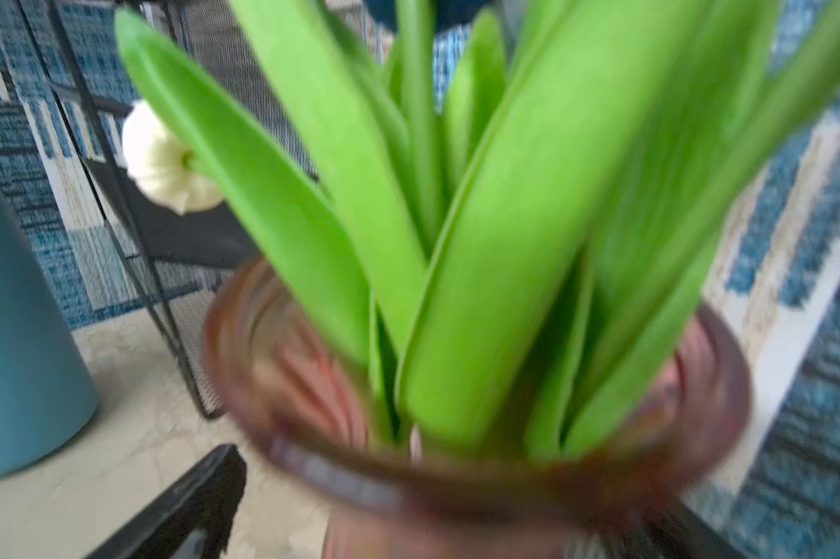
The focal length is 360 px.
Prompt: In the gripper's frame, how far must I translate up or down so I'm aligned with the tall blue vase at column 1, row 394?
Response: Move 10.5 centimetres down.

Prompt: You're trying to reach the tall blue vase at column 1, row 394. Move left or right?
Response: Left, as far as I can tell.

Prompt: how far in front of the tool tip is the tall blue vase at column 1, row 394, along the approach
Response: The tall blue vase at column 1, row 394 is 13.0 centimetres ahead.

